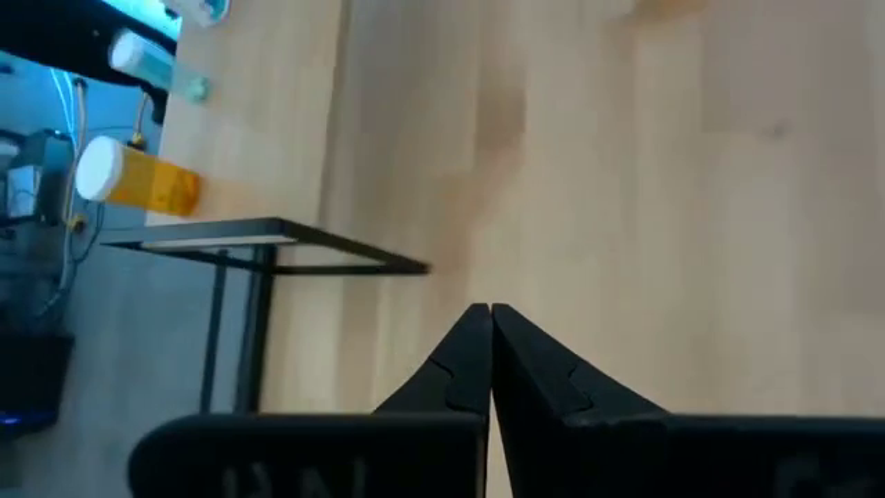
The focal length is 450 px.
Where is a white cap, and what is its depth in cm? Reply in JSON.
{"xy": [100, 165], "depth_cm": 30.6}
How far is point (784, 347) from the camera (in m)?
0.285
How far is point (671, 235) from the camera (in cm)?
32.8
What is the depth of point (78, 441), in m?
2.146
